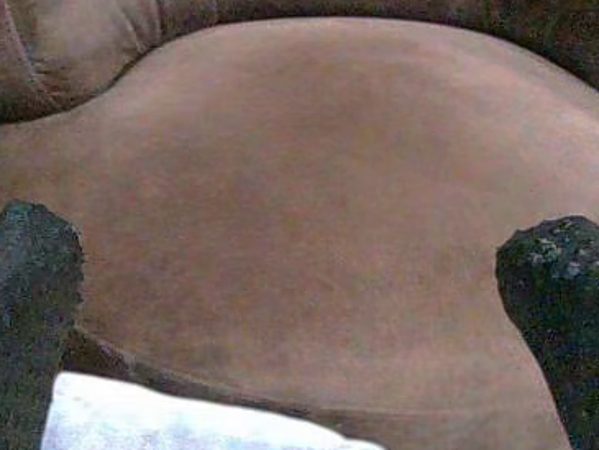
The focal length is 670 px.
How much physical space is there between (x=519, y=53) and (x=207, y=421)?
0.55m

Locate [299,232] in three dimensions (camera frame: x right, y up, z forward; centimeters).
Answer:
(-0.1, -0.5, 52.2)

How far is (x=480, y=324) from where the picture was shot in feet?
1.62

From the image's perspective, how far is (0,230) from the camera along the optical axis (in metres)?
0.09

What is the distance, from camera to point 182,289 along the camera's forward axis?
48.8 cm

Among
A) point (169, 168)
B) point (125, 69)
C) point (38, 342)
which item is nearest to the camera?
point (38, 342)

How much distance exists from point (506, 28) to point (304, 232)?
428 millimetres

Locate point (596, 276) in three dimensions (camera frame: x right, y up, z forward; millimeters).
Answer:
(37, -6, 86)

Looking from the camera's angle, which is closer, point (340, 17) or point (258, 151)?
point (258, 151)

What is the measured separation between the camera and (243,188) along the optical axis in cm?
55.0

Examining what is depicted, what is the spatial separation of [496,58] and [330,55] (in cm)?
18.6

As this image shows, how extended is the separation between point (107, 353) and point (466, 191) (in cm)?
32.4

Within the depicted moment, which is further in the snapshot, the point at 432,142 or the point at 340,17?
the point at 340,17

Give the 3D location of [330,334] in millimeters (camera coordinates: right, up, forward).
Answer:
(21, -78, 477)

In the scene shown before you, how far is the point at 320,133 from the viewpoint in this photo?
60.7 cm

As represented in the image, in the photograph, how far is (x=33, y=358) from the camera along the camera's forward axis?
0.265ft

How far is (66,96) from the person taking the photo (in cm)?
63.3

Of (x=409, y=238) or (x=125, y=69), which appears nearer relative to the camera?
(x=409, y=238)

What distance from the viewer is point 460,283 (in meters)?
0.51

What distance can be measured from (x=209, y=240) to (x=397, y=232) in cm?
15.0

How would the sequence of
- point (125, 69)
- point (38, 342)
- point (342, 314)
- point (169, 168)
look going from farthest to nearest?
point (125, 69), point (169, 168), point (342, 314), point (38, 342)

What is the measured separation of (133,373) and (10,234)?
41.5 centimetres

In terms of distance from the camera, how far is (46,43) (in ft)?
1.95
